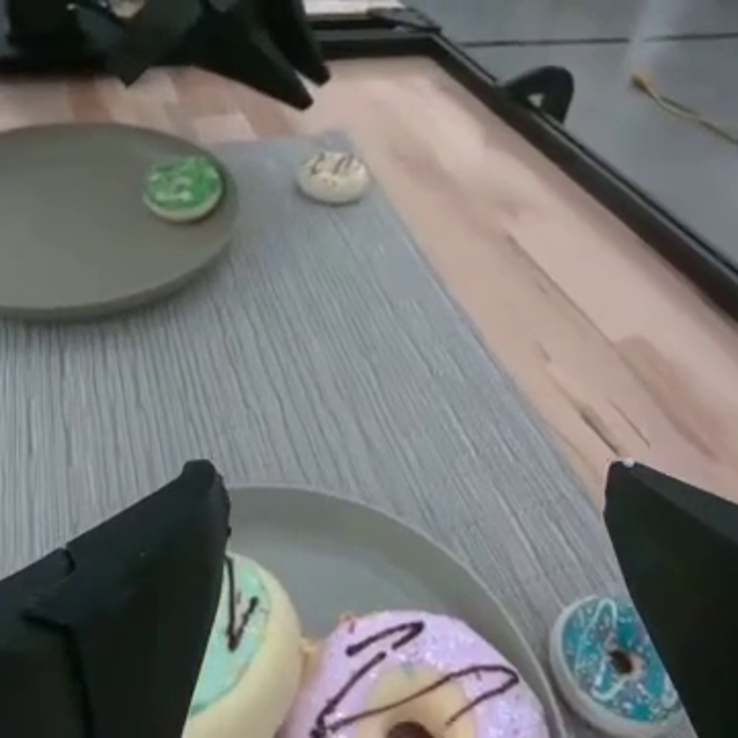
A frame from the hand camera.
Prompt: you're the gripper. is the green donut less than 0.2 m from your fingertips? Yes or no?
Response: no

